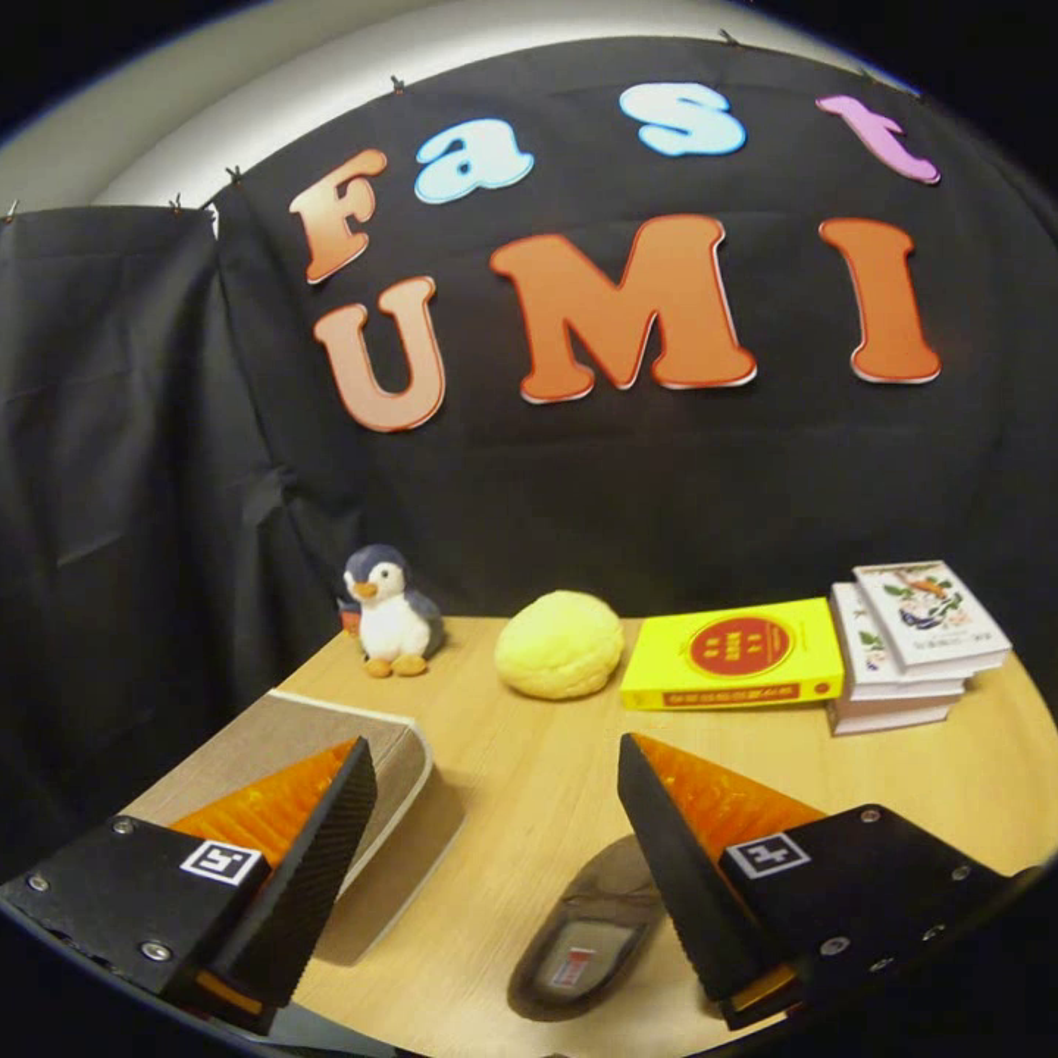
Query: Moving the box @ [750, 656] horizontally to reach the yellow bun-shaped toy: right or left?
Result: left
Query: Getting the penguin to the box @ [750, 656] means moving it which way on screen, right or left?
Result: right
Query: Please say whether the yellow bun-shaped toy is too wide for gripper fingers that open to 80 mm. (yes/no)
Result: Yes
